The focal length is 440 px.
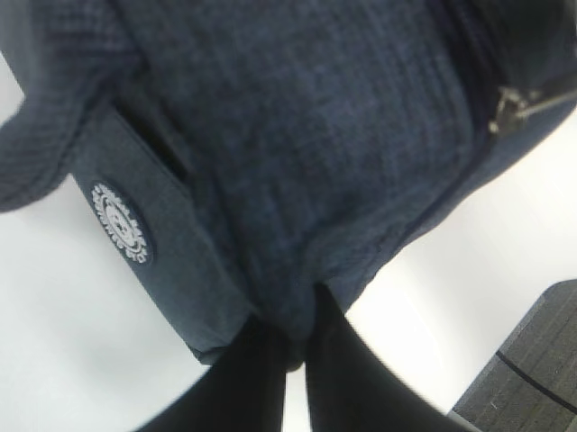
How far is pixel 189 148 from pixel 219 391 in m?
0.053

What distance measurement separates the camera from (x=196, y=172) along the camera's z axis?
101mm

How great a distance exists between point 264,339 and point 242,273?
0.018m

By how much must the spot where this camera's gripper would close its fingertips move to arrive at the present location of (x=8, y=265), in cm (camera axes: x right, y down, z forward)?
(-10.3, -1.0, 3.8)

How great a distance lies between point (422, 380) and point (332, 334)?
0.442 ft

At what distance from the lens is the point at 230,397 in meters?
0.069

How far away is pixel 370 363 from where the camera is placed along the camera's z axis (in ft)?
0.266

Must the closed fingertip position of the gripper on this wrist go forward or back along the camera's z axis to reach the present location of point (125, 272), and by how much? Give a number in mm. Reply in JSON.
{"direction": "forward", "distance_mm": 50}

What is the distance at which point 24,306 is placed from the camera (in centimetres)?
15.8

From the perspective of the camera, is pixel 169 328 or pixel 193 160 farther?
pixel 169 328

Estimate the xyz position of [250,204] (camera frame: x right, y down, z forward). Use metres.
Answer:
(-0.009, 0.000, 0.101)

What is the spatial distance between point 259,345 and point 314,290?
0.084 ft

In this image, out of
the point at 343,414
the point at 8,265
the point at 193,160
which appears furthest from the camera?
the point at 8,265

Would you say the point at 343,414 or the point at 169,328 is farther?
the point at 169,328

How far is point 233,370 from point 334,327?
0.082ft

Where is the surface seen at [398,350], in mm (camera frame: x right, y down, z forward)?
(49, 67, 202)

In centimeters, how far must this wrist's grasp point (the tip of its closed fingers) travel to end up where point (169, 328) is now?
7.2

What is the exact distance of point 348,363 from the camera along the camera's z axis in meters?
0.081

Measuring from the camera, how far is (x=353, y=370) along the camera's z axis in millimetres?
78

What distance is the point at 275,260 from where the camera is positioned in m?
0.101

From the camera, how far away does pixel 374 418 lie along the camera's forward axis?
0.211ft

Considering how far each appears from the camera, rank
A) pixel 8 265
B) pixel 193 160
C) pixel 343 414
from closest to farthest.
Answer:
pixel 343 414, pixel 193 160, pixel 8 265

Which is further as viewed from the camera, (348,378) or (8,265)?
(8,265)

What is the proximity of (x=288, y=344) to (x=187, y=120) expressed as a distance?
0.054 meters

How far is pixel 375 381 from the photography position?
0.075 metres

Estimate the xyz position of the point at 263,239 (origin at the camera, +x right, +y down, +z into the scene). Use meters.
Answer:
(-0.006, 0.008, 0.101)
